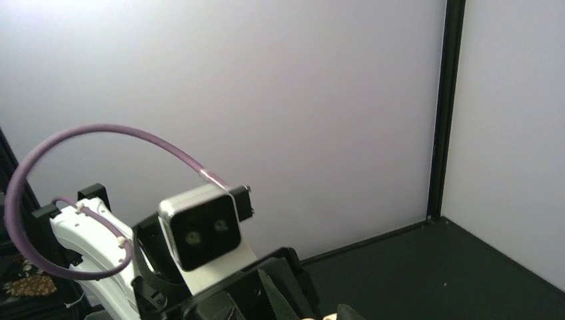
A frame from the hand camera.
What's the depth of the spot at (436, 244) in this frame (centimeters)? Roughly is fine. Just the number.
77
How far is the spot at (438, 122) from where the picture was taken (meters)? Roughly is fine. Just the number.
0.81
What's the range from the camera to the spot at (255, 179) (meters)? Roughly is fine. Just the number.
0.71
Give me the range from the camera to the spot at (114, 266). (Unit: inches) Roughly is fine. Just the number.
12
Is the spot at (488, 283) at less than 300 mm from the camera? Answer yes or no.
No.
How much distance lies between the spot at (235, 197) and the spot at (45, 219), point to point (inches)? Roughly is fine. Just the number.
13
